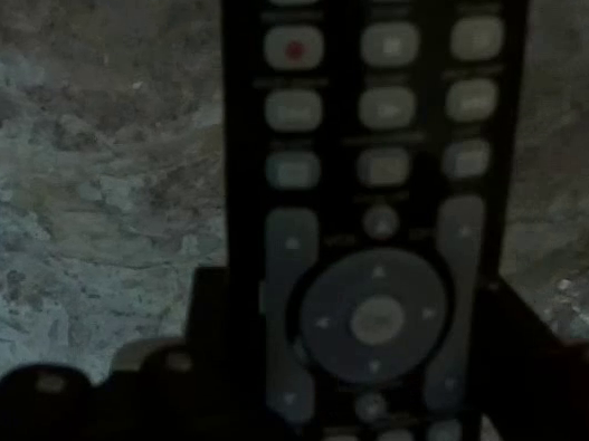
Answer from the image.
Input: Judging from the image, how far is the spot at pixel (162, 112) from the mottled stone-look table at pixel (48, 125)?
[1] 33 mm
[2] 68 mm
[3] 139 mm
[4] 284 mm
Output: 1
Input: quick check: the mottled stone-look table at pixel (48, 125) or the black remote control at pixel (390, 77) closer to cam?
[1] the black remote control
[2] the mottled stone-look table
Output: 1
Input: What's the distance between the spot at pixel (563, 24) and the spot at pixel (121, 152)?
[1] 65 mm
[2] 92 mm
[3] 130 mm
Output: 3
Input: Compute the depth of the spot at pixel (393, 12) in camera coordinates.
[1] 45 mm
[2] 124 mm
[3] 207 mm
[4] 75 mm
Output: 2
